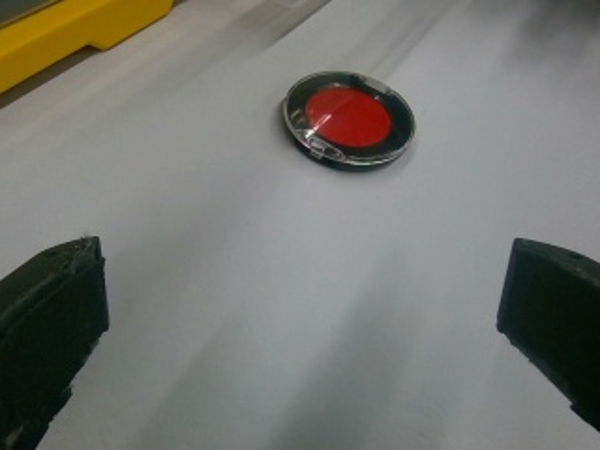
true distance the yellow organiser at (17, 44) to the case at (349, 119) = 15.0 centimeters
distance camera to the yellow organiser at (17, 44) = 16.4 centimeters
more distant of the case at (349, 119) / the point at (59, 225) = the case at (349, 119)
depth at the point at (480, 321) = 15.4 centimeters
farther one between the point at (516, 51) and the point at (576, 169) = the point at (516, 51)
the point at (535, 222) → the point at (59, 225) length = 19.8 centimeters
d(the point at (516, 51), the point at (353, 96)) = 13.4 centimeters
